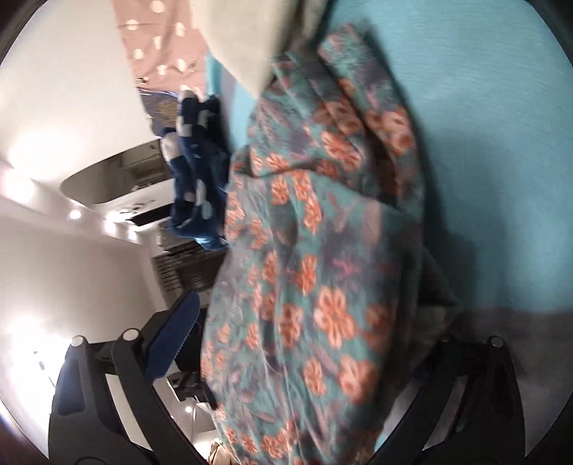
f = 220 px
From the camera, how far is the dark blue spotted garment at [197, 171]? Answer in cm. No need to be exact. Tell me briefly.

Roughly 31 centimetres.

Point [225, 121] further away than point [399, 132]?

yes

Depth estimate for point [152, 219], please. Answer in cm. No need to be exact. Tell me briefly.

Its depth is about 346 centimetres.

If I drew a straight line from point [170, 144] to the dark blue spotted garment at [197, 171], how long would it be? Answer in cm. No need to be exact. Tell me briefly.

Around 9 centimetres.

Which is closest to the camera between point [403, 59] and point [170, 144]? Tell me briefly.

point [403, 59]

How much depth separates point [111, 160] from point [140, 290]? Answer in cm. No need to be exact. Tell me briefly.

Something like 59 centimetres.

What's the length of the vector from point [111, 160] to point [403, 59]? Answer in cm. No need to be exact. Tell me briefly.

419 centimetres or so.

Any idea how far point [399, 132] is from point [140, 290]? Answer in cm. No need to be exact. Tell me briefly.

roughly 444 centimetres

